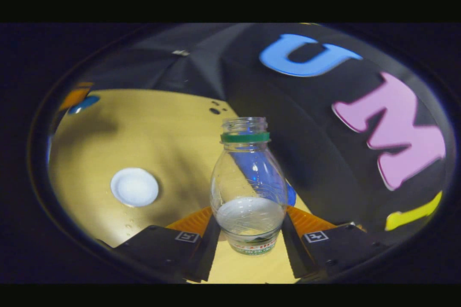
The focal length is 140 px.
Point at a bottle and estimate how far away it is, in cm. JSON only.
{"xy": [249, 187], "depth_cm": 9.1}
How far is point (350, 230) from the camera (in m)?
0.068
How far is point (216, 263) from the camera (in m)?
0.180
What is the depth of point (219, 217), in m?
0.100
